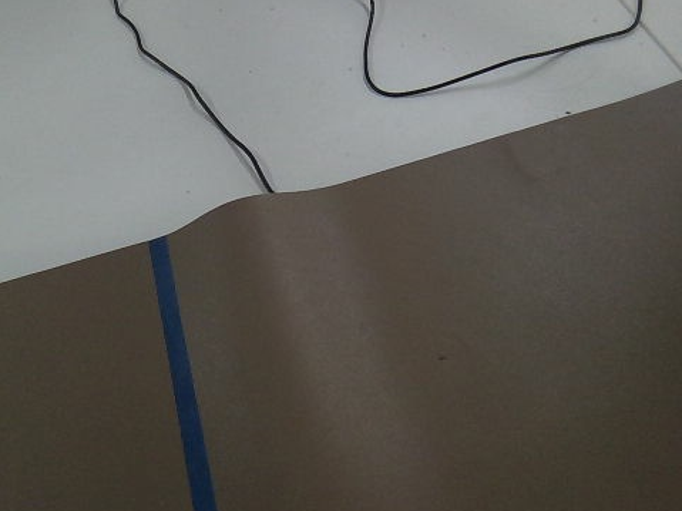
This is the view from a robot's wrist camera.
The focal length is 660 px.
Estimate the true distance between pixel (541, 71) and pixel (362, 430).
About 380mm.
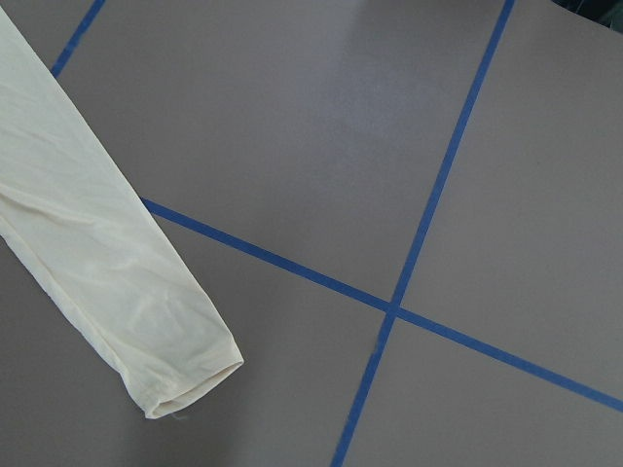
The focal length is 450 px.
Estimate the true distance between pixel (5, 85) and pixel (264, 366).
About 373mm.
